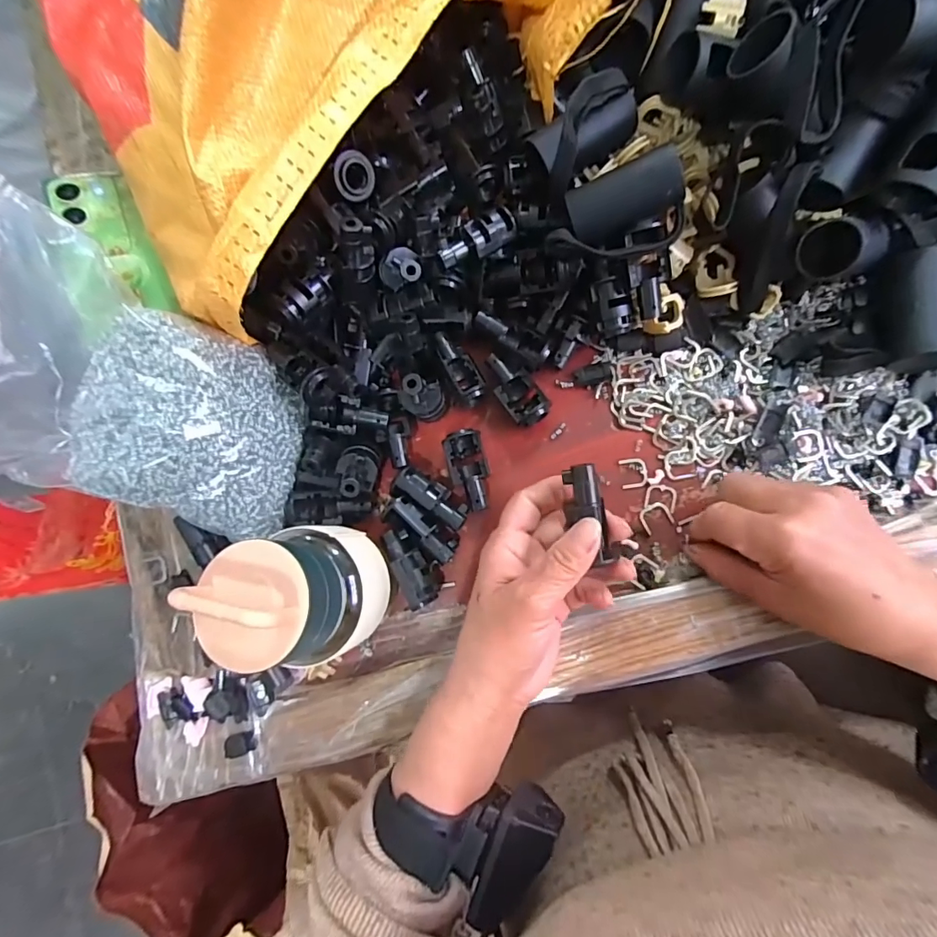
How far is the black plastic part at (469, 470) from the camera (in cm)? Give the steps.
Endpoints: (458, 430), (479, 512)
Actual span ~ 5.7 cm
Span in the image = sqrt((479 - 458)**2 + (512 - 430)**2) = 85 px
Focal length ~ 470 px
Distance = focal length * actual span / span in the image = 470 * 5.7 / 85 = 31.5 cm
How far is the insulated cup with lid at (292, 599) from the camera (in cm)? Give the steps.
Endpoints: (170, 607), (379, 549)
Actual span ~ 11.6 cm
Span in the image = sqrt((379 - 170)**2 + (607 - 549)**2) = 217 px
Distance = focal length * actual span / span in the image = 470 * 11.6 / 217 = 25.1 cm
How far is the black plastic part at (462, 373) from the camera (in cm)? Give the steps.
Endpoints: (438, 331), (474, 405)
Actual span ~ 5.6 cm
Span in the image = sqrt((474 - 438)**2 + (405 - 331)**2) = 82 px
Distance = focal length * actual span / span in the image = 470 * 5.6 / 82 = 32.1 cm
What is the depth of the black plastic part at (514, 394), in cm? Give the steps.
Endpoints: (489, 354), (539, 421)
Actual span ~ 5.6 cm
Span in the image = sqrt((539 - 489)**2 + (421 - 354)**2) = 84 px
Distance = focal length * actual span / span in the image = 470 * 5.6 / 84 = 31.3 cm
